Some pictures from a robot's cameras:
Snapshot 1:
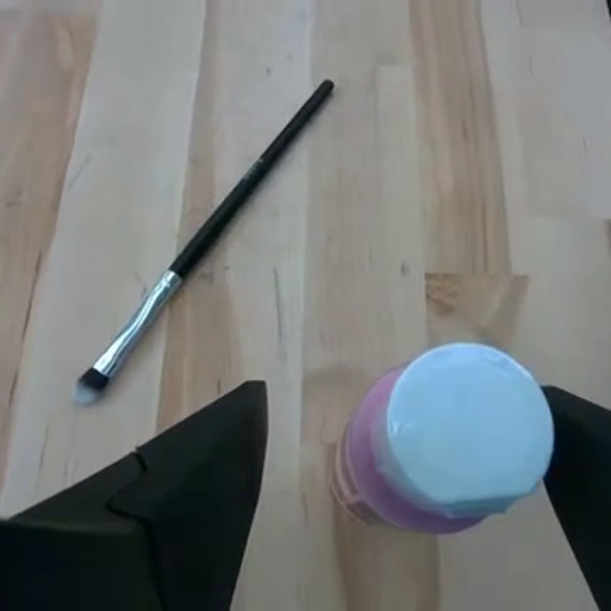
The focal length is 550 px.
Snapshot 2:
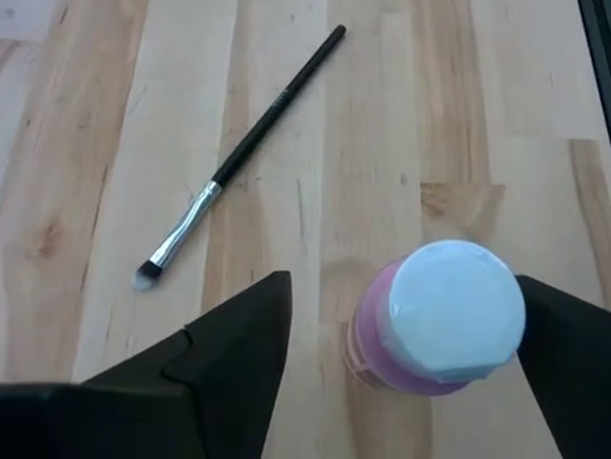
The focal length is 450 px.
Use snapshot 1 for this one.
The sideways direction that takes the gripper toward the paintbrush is left.
